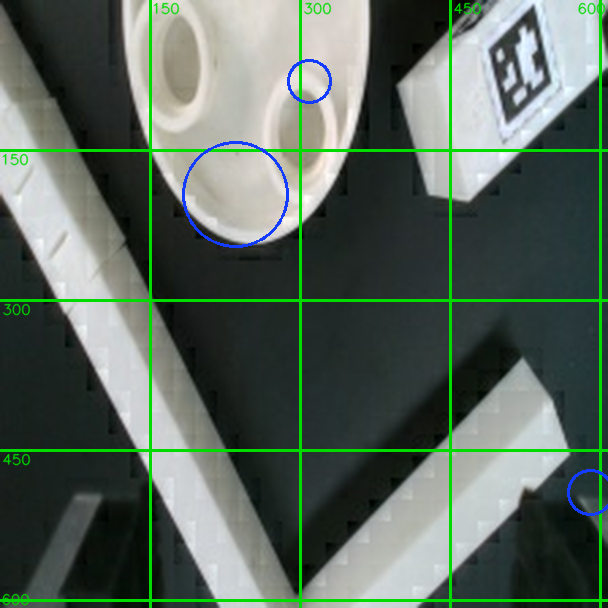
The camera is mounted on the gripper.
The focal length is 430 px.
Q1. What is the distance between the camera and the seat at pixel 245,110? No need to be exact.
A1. roughly 20 cm

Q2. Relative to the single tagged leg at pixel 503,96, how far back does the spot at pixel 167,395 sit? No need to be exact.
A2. roughly 3 cm

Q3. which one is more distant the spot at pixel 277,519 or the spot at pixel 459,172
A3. the spot at pixel 277,519

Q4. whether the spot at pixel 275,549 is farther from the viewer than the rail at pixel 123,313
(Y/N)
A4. Y

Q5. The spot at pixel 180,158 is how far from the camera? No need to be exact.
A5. roughly 20 cm

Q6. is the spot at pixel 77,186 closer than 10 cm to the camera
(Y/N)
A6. N

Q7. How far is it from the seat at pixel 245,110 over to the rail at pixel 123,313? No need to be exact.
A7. roughly 8 cm

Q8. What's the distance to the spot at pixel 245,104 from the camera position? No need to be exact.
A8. roughly 20 cm

